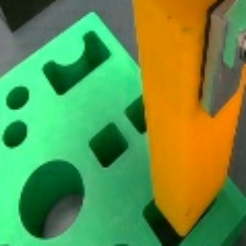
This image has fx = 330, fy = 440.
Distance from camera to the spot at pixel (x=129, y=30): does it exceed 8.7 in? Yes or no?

yes

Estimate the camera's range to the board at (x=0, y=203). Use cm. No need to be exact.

28 cm

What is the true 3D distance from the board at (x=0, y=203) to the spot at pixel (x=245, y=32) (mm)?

232 mm

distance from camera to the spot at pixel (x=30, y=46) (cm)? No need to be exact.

42 cm

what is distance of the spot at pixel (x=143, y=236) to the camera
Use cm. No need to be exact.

25 cm

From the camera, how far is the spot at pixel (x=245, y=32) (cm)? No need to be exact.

11 cm

